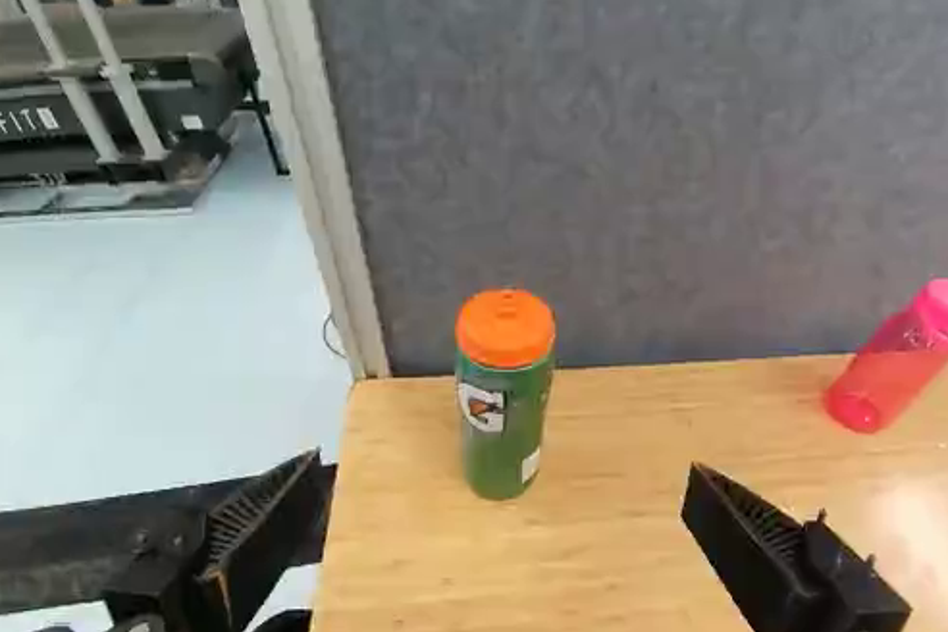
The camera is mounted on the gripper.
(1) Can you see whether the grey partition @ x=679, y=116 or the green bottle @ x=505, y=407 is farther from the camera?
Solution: grey partition
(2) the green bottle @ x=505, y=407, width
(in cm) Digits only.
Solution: 7
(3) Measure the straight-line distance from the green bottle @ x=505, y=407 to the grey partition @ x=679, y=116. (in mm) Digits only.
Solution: 286
